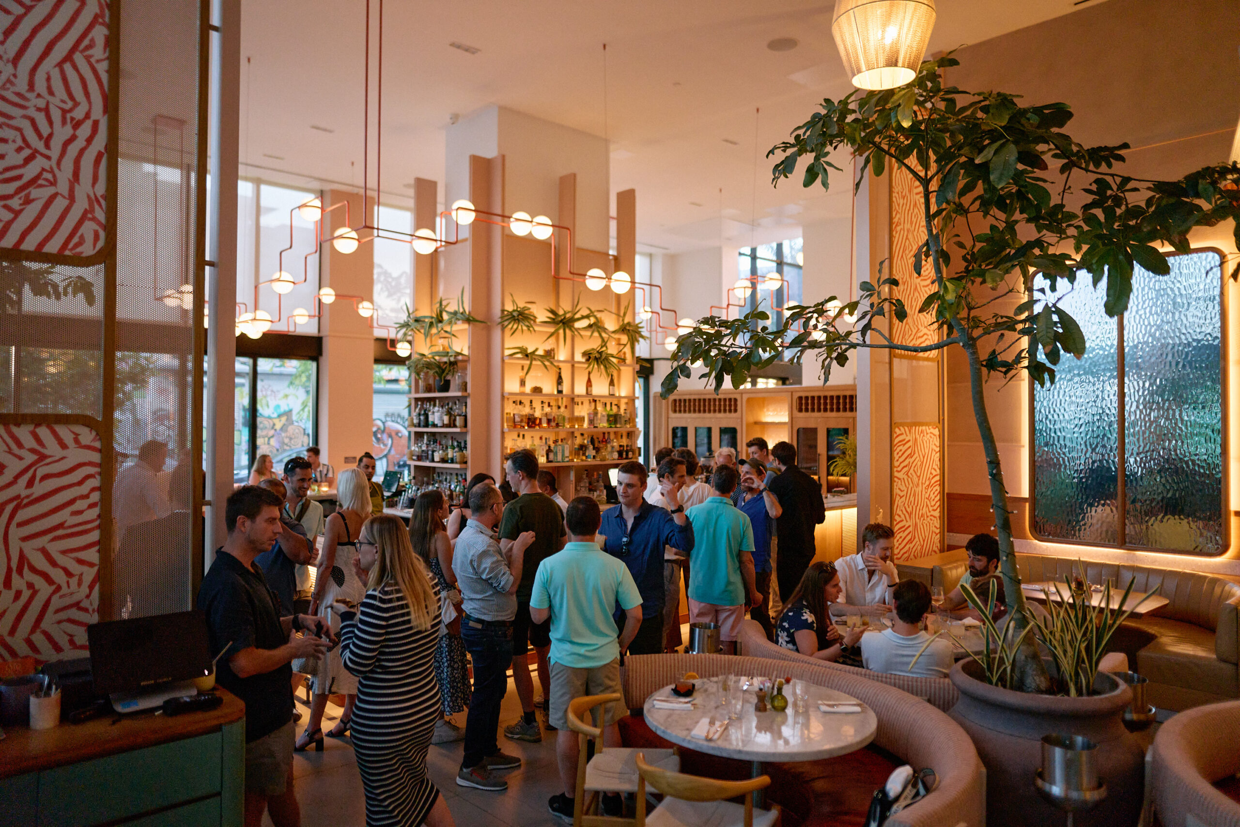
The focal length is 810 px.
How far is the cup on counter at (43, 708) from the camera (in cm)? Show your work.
Edge pixels: (44, 691), (44, 730)
Real span ≈ 11.7 cm
Span in pixels = 730 − 691 = 39 px
Depth = focal length × real span ÷ span in pixels = 810 × 11.7 ÷ 39 = 243.0 cm
